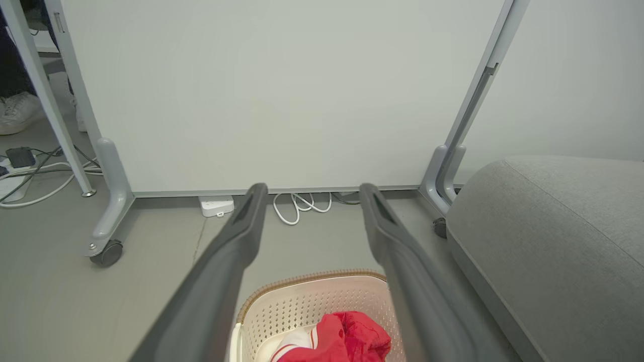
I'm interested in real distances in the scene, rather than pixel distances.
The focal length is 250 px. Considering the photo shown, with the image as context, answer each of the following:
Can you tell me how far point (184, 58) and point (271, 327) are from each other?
1.891 ft

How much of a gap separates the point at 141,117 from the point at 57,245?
39.8 centimetres

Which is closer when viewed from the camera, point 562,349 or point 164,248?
point 562,349

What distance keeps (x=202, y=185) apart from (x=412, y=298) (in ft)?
2.417

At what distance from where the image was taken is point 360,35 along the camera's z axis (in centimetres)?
56.3

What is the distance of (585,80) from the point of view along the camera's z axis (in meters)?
0.752

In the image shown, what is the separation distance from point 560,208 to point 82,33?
3.105ft

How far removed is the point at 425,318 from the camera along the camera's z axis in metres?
0.055

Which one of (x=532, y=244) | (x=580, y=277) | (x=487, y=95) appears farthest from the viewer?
(x=487, y=95)

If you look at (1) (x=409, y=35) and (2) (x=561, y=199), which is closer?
(2) (x=561, y=199)

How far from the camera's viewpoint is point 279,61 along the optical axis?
22.04 inches

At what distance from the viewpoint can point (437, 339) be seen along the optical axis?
51mm

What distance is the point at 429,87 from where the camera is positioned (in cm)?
67.1

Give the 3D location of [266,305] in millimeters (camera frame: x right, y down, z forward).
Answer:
(-93, 233, 426)

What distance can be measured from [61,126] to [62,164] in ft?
0.973

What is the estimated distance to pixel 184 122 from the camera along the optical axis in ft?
1.951

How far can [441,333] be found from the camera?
2.03 inches

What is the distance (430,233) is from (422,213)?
0.094 meters

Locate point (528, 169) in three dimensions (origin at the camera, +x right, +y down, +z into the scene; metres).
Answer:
(0.430, -0.007, 0.496)

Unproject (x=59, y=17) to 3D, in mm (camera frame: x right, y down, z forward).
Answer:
(-498, -299, 434)

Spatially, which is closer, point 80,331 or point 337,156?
point 80,331

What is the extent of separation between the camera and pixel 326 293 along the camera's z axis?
46.9 centimetres

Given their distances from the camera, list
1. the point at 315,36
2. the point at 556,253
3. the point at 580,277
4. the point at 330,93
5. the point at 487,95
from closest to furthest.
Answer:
the point at 580,277 < the point at 556,253 < the point at 315,36 < the point at 330,93 < the point at 487,95
